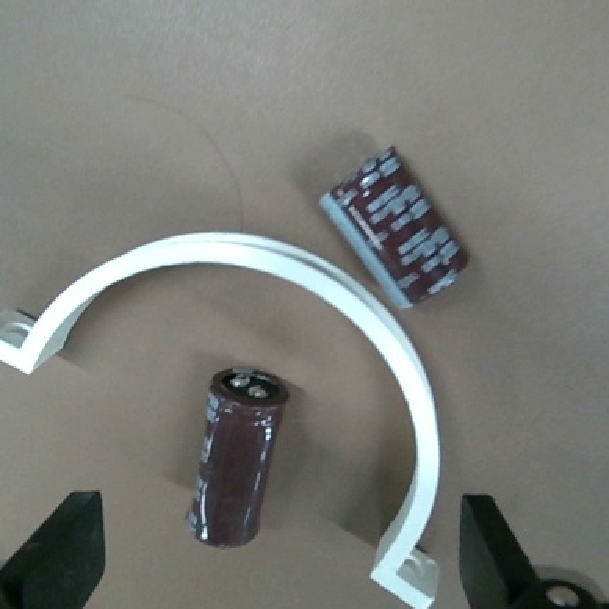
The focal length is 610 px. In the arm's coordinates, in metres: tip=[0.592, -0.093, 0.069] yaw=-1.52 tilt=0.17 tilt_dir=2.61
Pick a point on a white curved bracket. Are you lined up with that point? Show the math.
White curved bracket: pixel (18, 338)
Spot straight below the gripper: (311, 411)
Error right in the picture ≈ -0.108 m
Error up in the picture ≈ 0.033 m
Picture right, in the arm's axes = (cos(yaw), sin(yaw)) = (cos(-1.52), sin(-1.52)) = (0.051, -0.999)
Picture up, in the arm's axes = (-sin(yaw), cos(yaw)) = (0.999, 0.051)
Move = error right × picture right + error up × picture up = -0.108 × (0.051, -0.999) + 0.033 × (0.999, 0.051) = (0.027, 0.110) m
Goal = tip + move = (0.592, -0.093) + (0.027, 0.110) = (0.619, 0.017) m
Length of the move = √(0.027² + 0.110²) = 0.113 m
Lined up (within 0.02 m)? 0.113 ≥ 0.02, so no
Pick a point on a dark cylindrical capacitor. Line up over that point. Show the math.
Dark cylindrical capacitor: pixel (246, 399)
Spot straight below the gripper: (311, 411)
Error right in the picture ≈ -0.020 m
Error up in the picture ≈ 0.014 m
Picture right, in the arm's axes = (cos(yaw), sin(yaw)) = (cos(-1.52), sin(-1.52)) = (0.051, -0.999)
Picture up, in the arm's axes = (-sin(yaw), cos(yaw)) = (0.999, 0.051)
Move = error right × picture right + error up × picture up = -0.020 × (0.051, -0.999) + 0.014 × (0.999, 0.051) = (0.013, 0.021) m
Goal = tip + move = (0.592, -0.093) + (0.013, 0.021) = (0.605, -0.072) m
Length of the move = √(0.013² + 0.021²) = 0.025 m
Lined up already (within 0.02 m)? 0.025 ≥ 0.02, so no
